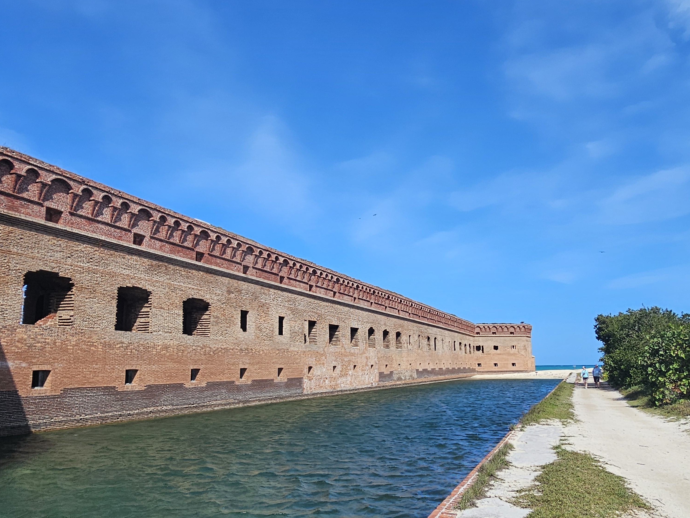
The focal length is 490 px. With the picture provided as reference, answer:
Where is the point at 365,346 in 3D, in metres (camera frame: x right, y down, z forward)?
(1.24, 5.47, 30.46)

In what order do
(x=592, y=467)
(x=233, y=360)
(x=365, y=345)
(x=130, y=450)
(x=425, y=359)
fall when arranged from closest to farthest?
(x=592, y=467)
(x=130, y=450)
(x=233, y=360)
(x=365, y=345)
(x=425, y=359)

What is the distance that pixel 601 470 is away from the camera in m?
7.27

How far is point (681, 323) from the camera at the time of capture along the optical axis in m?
21.9

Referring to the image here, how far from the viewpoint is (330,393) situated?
25269 mm

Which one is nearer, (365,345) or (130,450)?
(130,450)

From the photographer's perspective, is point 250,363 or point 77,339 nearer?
point 77,339

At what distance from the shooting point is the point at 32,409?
37.6 ft

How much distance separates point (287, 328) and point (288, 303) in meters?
1.19

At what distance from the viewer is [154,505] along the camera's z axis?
6607mm

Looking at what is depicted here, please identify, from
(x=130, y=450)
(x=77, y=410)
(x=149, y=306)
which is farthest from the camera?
(x=149, y=306)

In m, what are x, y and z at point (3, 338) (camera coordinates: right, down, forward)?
(-7.91, 1.83, 11.09)

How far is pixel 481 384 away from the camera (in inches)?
1603

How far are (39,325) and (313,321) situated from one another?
1430cm

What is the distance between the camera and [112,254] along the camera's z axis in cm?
1434

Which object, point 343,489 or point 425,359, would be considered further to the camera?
point 425,359

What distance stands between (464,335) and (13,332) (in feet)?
154

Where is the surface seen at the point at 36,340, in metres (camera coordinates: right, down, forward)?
(-7.59, 2.01, 11.78)

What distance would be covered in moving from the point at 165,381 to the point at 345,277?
15274mm

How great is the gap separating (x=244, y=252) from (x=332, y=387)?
31.5ft

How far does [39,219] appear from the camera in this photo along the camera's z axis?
40.8 ft

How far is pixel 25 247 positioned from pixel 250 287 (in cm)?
936

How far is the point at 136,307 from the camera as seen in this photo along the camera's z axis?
15.6 metres
